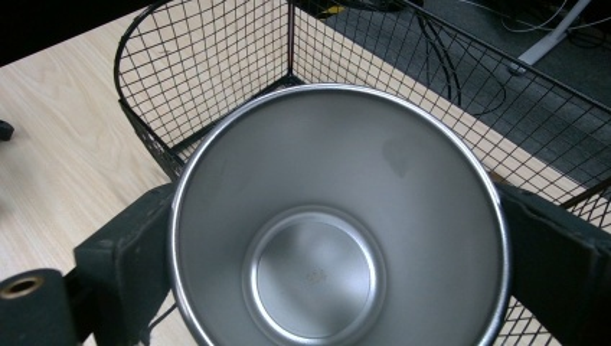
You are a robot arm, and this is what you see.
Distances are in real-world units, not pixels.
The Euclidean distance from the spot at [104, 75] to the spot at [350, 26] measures 47 inches.
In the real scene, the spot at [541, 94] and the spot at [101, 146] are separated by 63 inches, point to point.
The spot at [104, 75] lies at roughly 16 inches from the camera.
